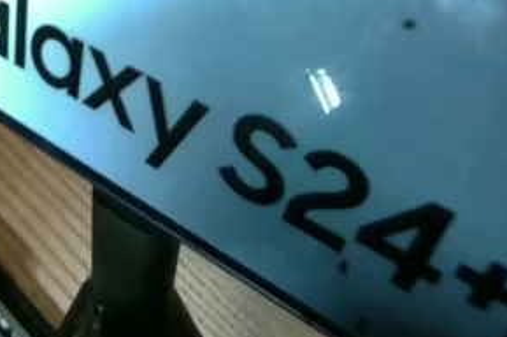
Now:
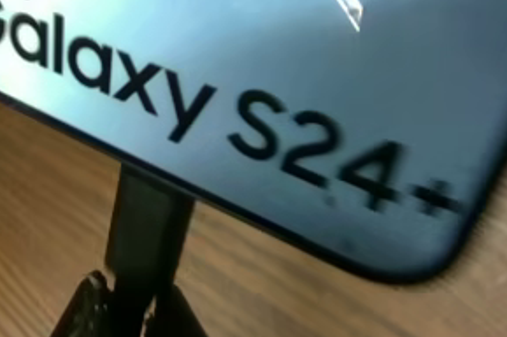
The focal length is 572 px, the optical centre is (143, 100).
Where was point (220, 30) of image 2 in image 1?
moved
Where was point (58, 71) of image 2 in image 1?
moved
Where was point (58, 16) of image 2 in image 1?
moved
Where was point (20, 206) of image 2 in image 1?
hidden
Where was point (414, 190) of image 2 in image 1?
on the gripper
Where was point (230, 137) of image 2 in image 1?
moved
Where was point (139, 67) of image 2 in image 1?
moved
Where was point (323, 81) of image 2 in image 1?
moved
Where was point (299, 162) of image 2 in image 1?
on the gripper
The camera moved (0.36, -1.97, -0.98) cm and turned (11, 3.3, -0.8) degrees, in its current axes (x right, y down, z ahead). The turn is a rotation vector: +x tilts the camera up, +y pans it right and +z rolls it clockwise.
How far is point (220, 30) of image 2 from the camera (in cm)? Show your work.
In image 1: it moved, so can't triangulate
Depth ≈ 6.3 cm
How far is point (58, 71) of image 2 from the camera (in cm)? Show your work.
In image 1: it moved, so can't triangulate
Depth ≈ 7.8 cm
